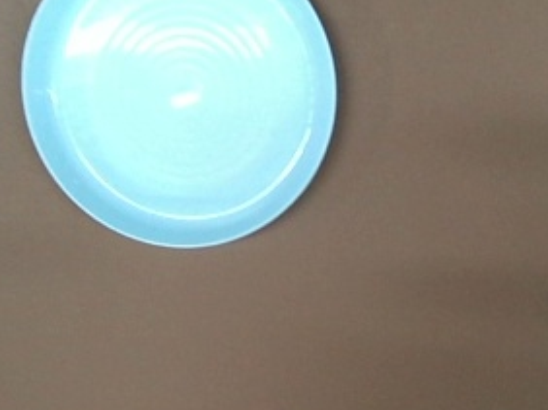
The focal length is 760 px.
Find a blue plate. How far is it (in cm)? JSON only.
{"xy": [181, 84], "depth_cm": 45.4}
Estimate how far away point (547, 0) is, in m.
0.444
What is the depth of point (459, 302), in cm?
48.6
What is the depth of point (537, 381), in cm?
49.8
